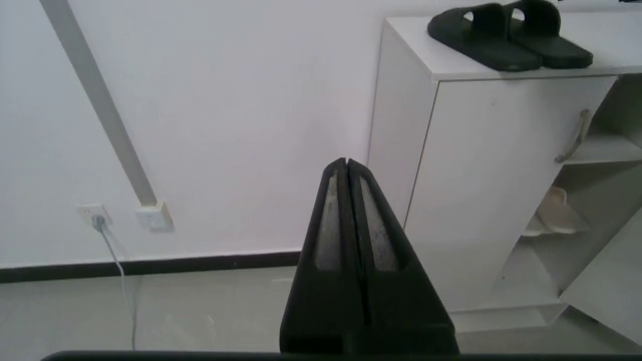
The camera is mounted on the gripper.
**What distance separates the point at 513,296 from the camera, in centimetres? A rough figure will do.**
82 cm.

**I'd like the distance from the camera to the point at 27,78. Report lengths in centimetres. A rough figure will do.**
61 cm.

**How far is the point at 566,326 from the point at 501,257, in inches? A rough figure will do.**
19 in.

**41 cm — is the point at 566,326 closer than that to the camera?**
No.

